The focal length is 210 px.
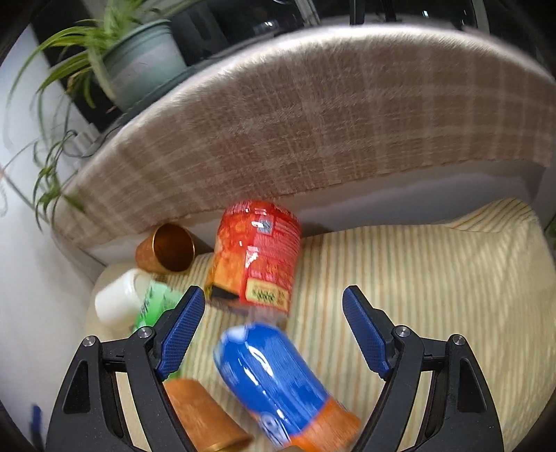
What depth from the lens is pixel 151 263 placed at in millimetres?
250

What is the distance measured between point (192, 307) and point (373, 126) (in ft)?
0.568

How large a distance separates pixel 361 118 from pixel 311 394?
0.196 metres

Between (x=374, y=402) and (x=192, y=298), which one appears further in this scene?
(x=374, y=402)

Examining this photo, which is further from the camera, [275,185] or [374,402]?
[275,185]

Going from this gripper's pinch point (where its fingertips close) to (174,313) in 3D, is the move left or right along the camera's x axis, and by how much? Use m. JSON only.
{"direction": "left", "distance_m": 0.046}

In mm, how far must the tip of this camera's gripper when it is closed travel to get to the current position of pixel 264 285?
25

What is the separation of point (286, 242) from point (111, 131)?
618 millimetres

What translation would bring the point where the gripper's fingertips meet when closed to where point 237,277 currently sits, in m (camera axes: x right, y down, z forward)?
(-0.028, -0.003, 0.024)

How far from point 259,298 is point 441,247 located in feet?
0.598

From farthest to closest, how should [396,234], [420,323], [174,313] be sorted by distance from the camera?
[396,234], [420,323], [174,313]

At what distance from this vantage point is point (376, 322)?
3.03 inches

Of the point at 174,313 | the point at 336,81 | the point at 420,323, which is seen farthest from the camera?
the point at 420,323

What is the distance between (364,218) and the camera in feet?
0.748

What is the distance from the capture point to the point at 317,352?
0.547 ft

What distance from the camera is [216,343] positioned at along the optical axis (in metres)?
0.205

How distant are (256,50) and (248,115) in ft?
0.177

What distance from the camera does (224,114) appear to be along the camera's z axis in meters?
0.144

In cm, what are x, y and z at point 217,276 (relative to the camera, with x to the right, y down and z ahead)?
(-4.4, 3.5, 15.9)

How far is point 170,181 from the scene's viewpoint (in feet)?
0.669

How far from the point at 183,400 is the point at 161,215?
21.8 centimetres

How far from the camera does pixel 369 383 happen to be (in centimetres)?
13.2

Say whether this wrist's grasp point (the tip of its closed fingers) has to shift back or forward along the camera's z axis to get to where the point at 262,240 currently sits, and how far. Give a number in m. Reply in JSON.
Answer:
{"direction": "forward", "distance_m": 0.038}

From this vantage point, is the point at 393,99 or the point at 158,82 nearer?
the point at 393,99

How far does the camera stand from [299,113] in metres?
0.140

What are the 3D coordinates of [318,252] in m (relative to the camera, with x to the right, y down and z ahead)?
(0.048, 0.023, 0.227)

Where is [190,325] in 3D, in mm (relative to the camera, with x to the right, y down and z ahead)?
(-40, 45, 89)
